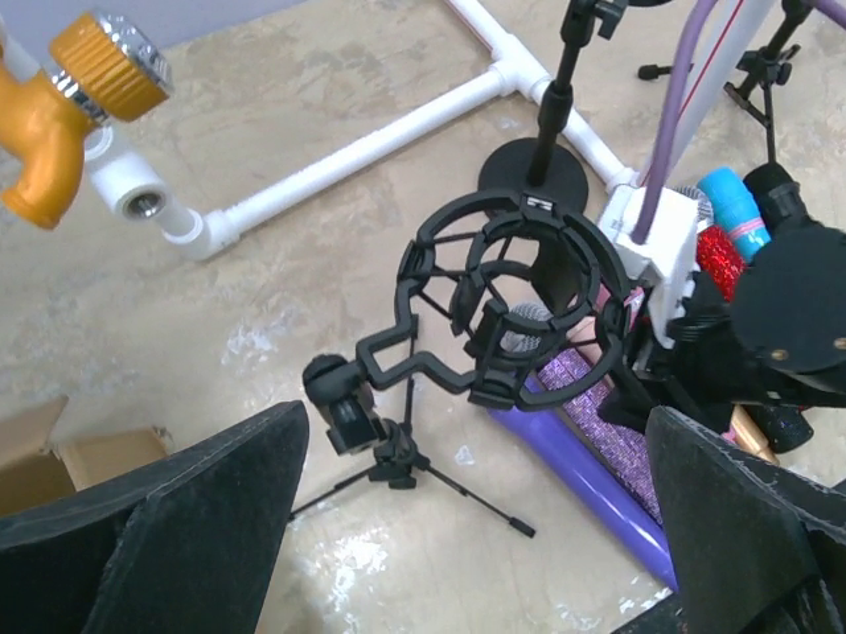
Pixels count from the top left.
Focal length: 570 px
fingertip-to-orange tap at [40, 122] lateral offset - Left: 177 millimetres
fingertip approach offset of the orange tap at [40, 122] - 127 millimetres
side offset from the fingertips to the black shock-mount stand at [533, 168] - Right: 34 millimetres
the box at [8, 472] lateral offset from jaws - Left: 296 millimetres
